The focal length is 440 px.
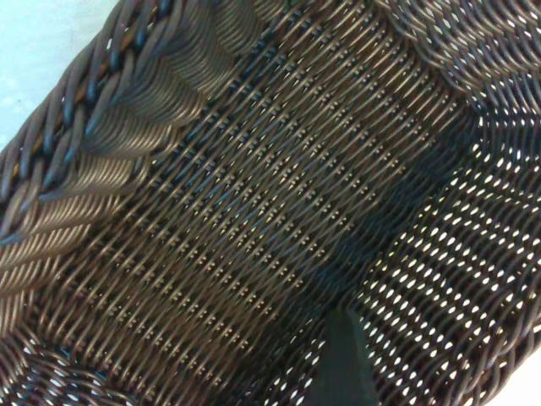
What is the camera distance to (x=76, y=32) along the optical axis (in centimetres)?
19.1

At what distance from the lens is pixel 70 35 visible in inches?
7.52

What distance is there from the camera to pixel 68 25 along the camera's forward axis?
19.0 centimetres

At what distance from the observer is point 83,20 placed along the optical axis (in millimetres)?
191

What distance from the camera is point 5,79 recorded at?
0.189 meters
